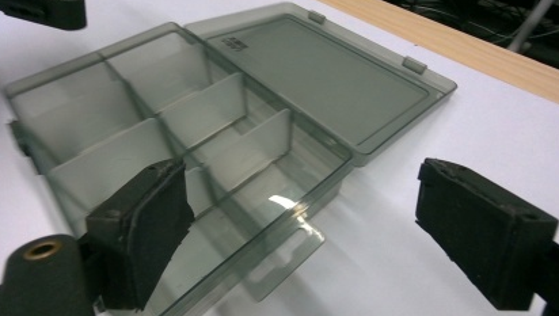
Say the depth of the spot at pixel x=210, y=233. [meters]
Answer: About 0.174 m.
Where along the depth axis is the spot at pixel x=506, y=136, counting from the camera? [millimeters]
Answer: It's 218 mm away.
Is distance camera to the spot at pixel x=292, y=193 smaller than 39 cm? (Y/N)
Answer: Y
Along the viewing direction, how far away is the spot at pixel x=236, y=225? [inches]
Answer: Looks like 6.9 in.
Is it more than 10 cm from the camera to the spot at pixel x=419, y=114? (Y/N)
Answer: Y
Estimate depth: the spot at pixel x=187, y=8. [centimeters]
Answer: Close to 34.2 cm.
